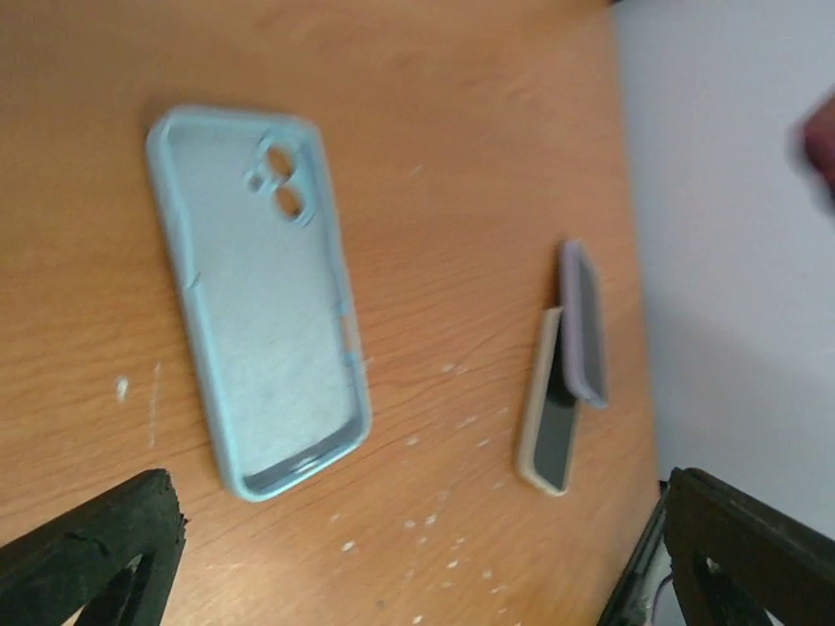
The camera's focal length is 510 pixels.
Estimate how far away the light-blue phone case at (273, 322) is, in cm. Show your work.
True size: about 15.6 cm
Edges: (223, 109), (310, 476)
Apparent size = sqrt((310 - 223)^2 + (476 - 109)^2) = 377 px
Distance = focal length * true size / apparent size = 510 * 15.6 / 377 = 21.1 cm
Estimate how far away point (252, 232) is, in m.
0.21
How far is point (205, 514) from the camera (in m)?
0.19
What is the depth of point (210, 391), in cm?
19.4
